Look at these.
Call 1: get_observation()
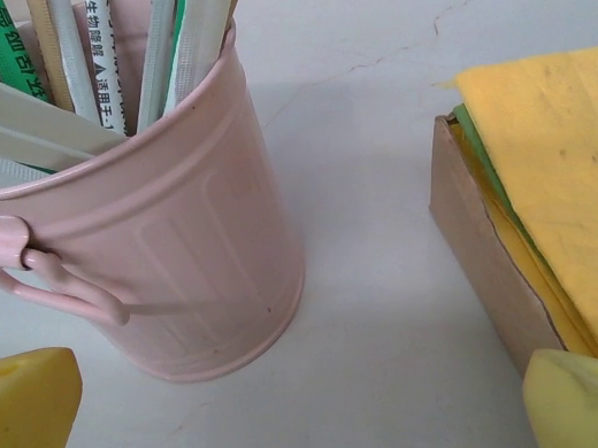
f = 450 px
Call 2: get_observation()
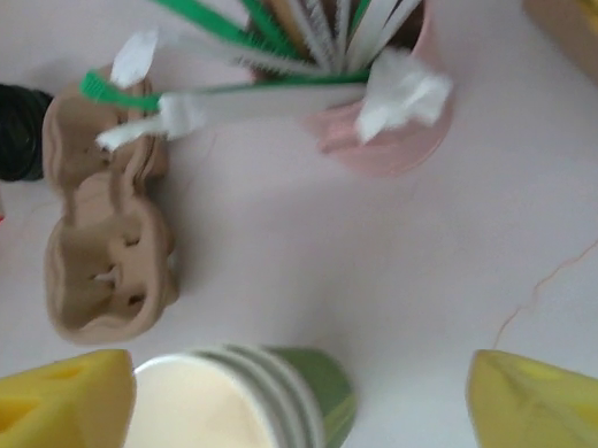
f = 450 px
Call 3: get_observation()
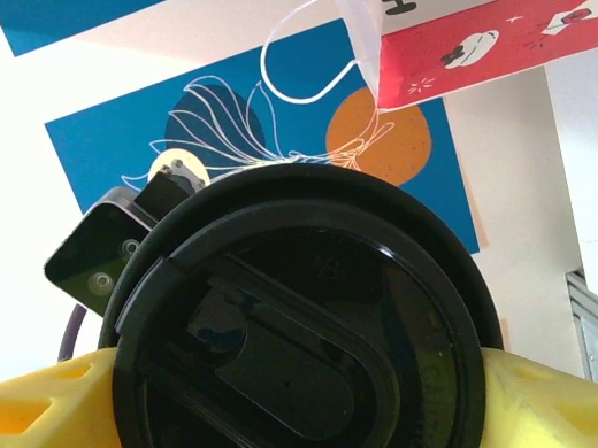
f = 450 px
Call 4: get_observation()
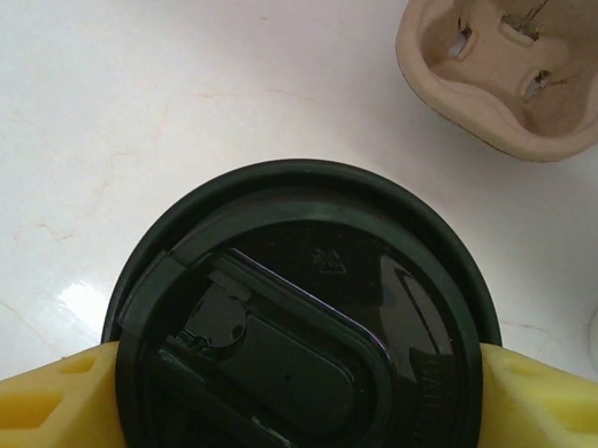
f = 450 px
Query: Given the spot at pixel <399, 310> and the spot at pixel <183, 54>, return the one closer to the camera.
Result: Pretty sure it's the spot at pixel <399, 310>.
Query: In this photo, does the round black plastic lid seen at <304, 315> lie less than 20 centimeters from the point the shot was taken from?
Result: yes
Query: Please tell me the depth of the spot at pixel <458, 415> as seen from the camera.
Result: It's about 8.5 centimeters away.
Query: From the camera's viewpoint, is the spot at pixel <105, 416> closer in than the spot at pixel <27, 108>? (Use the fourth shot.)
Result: yes
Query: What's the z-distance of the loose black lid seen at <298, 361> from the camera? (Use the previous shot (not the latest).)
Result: 8.5 centimeters.
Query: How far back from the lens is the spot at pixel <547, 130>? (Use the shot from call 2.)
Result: About 27.3 centimeters.
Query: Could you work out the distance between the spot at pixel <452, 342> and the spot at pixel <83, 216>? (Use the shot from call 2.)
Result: Roughly 27.7 centimeters in a straight line.
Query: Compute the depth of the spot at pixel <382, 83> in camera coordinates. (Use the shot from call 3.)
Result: The depth is 32.3 centimeters.
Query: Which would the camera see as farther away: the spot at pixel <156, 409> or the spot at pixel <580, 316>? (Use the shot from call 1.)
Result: The spot at pixel <156, 409>, I'd say.
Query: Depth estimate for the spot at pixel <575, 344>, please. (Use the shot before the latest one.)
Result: That's 77.1 centimeters.
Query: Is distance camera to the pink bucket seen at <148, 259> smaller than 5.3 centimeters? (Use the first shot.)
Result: no
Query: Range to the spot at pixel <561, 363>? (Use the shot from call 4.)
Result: Maybe 24.3 centimeters.
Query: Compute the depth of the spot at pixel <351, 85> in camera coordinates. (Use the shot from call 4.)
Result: Maybe 25.8 centimeters.
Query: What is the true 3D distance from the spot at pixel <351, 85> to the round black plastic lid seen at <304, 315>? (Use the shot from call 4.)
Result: Best guess: 20.0 centimeters.
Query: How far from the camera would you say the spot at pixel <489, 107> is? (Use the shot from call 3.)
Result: 67.9 centimeters, roughly.
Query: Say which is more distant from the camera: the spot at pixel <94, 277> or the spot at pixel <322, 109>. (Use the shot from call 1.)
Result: the spot at pixel <322, 109>
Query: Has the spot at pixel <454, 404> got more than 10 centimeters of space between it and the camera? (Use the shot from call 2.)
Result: yes
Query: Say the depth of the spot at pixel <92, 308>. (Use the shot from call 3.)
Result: It's about 17.7 centimeters away.
